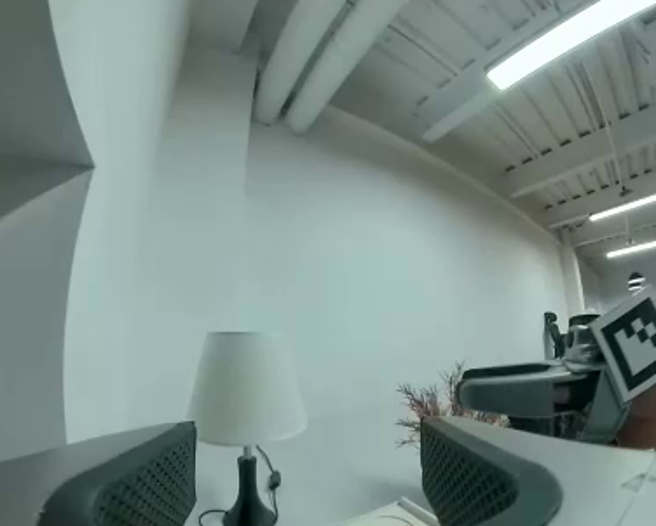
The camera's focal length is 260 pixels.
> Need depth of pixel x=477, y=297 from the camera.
about 1.93 m
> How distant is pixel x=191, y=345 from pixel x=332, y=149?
about 1.35 m
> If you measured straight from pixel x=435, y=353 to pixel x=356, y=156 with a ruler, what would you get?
about 1.36 m
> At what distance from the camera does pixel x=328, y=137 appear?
about 1.60 m
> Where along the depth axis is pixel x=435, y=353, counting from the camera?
about 1.58 m
